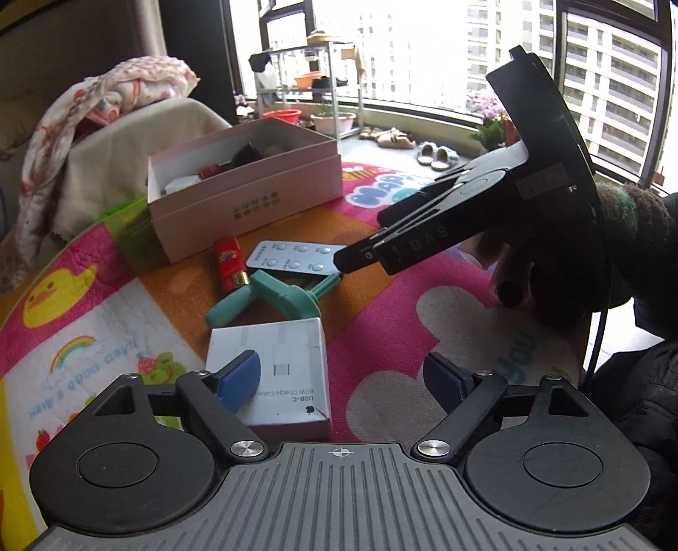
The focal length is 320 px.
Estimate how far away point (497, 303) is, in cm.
20.5
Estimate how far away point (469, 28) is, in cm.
154.0
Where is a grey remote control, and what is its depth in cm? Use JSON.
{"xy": [292, 258], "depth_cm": 25.6}
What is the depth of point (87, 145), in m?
0.337
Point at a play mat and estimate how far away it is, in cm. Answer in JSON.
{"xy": [381, 322], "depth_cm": 20.7}
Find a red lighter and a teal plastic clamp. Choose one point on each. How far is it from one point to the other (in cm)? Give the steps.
Red lighter: pixel (229, 263), depth ≈ 25.0 cm
Teal plastic clamp: pixel (270, 297), depth ≈ 20.9 cm
Offset in the image plane ≈ 5.1 cm
Depth offset = 25.0 − 20.9 = 4.1 cm
Total distance = √(offset in the image plane² + depth offset²) = √(5.1² + 4.1²) = 6.5 cm
